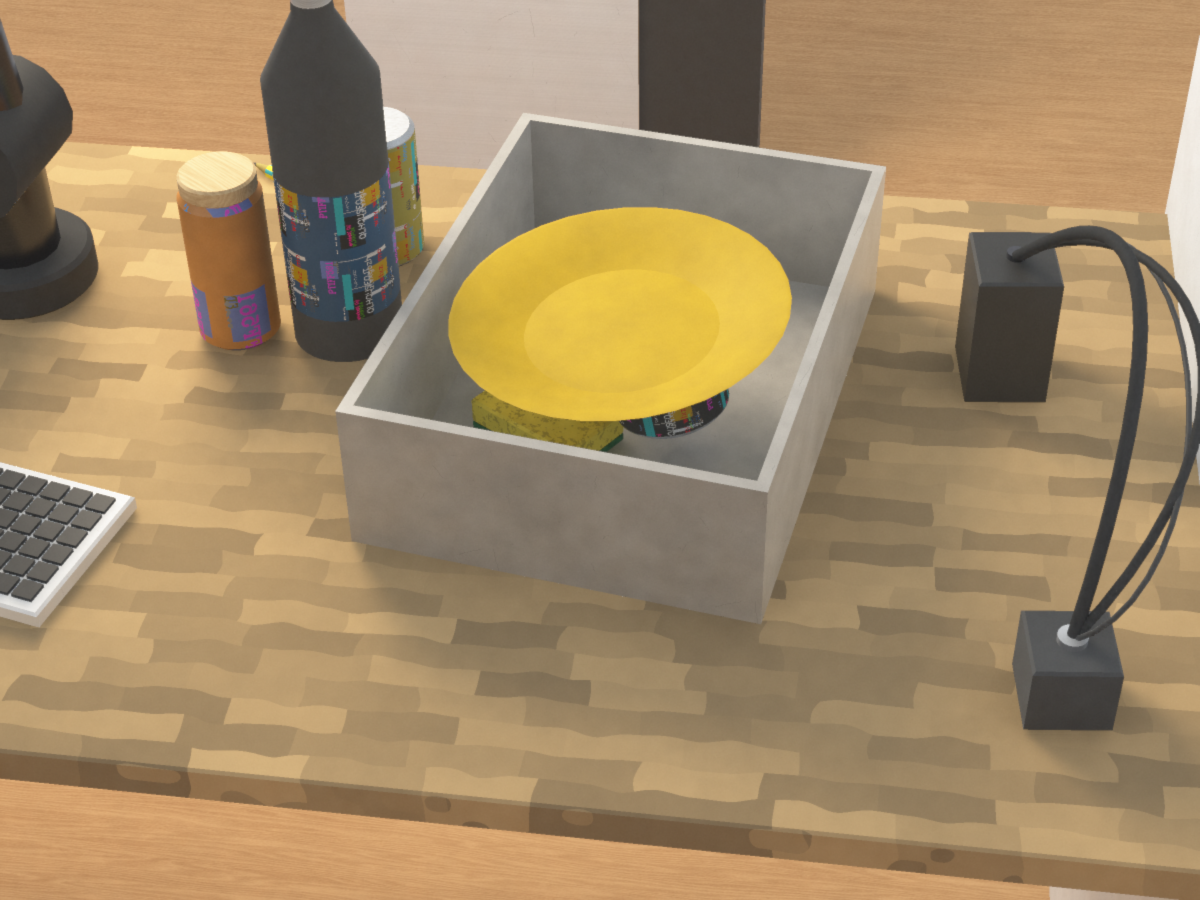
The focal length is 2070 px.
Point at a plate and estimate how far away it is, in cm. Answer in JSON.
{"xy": [619, 314], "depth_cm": 152.3}
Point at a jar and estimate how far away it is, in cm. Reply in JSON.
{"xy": [228, 250], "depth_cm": 158.1}
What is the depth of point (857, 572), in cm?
144.6
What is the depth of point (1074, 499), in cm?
150.1
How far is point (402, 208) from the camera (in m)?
1.70
